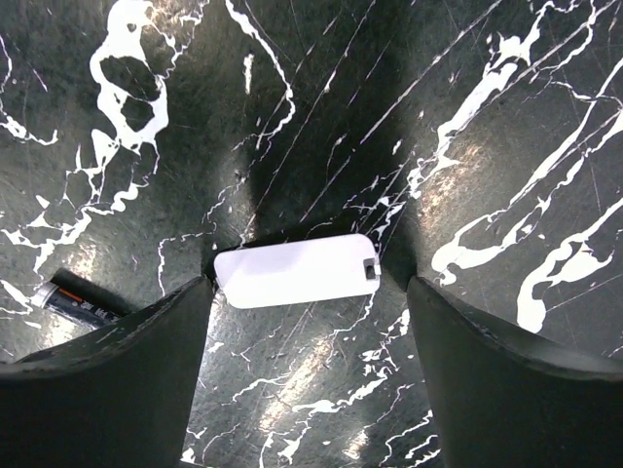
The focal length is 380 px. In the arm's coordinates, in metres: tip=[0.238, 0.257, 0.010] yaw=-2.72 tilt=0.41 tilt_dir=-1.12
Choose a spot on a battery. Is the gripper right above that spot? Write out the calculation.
Battery: pixel (51, 296)
Spot straight below the gripper: (310, 287)
Error right in the picture ≈ -0.101 m
Error up in the picture ≈ -0.001 m
Picture right, in the arm's axes = (cos(yaw), sin(yaw)) = (cos(-2.72), sin(-2.72)) = (-0.912, -0.409)
Picture up, in the arm's axes = (-sin(yaw), cos(yaw)) = (0.409, -0.912)
Move = error right × picture right + error up × picture up = -0.101 × (-0.912, -0.409) + (-0.001) × (0.409, -0.912) = (0.092, 0.042) m
New position = tip + move = (0.238, 0.257) + (0.092, 0.042) = (0.330, 0.299) m
Distance to move = √(0.092² + 0.042²) = 0.101 m
Lined up (within 0.02 m)? 0.101 ≥ 0.02, so no
